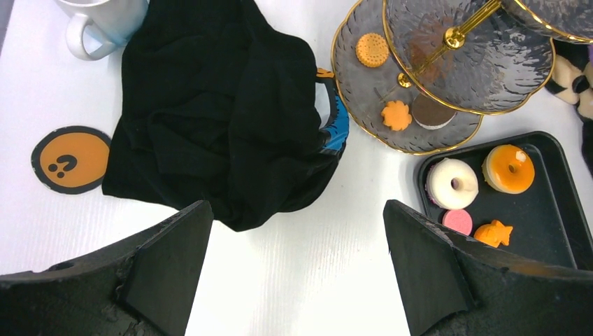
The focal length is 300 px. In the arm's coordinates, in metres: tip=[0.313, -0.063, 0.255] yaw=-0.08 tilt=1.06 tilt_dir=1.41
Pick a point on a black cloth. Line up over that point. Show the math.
Black cloth: at (219, 140)
Going straight down, the gripper lands at: (273, 216)
Offset right in the picture ≈ -0.063 m
Offset up in the picture ≈ 0.084 m
Picture right, in the arm's axes = (cos(yaw), sin(yaw)) = (cos(-0.08), sin(-0.08)) = (0.997, -0.080)
Picture up, in the arm's axes = (-sin(yaw), cos(yaw)) = (0.080, 0.997)
Move = offset right × picture right + offset up × picture up = -0.063 × (0.997, -0.080) + 0.084 × (0.080, 0.997) = (-0.056, 0.089) m
Target = tip + move = (0.313, -0.063) + (-0.056, 0.089) = (0.257, 0.026) m
Length of the move = √((-0.056)² + 0.089²) = 0.105 m
Lined up before the move (within 0.02 m)? 0.105 ≥ 0.02, so no
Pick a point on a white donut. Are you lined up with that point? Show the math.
White donut: at (452, 180)
Going straight down, the gripper lands at: (273, 216)
Offset right in the picture ≈ 0.245 m
Offset up in the picture ≈ 0.049 m
Picture right, in the arm's axes = (cos(yaw), sin(yaw)) = (cos(-0.08), sin(-0.08)) = (0.997, -0.080)
Picture up, in the arm's axes = (-sin(yaw), cos(yaw)) = (0.080, 0.997)
Move = offset right × picture right + offset up × picture up = 0.245 × (0.997, -0.080) + 0.049 × (0.080, 0.997) = (0.248, 0.029) m
Target = tip + move = (0.313, -0.063) + (0.248, 0.029) = (0.561, -0.034) m
Length of the move = √(0.248² + 0.029²) = 0.250 m
Lined up (within 0.02 m)? 0.250 ≥ 0.02, so no
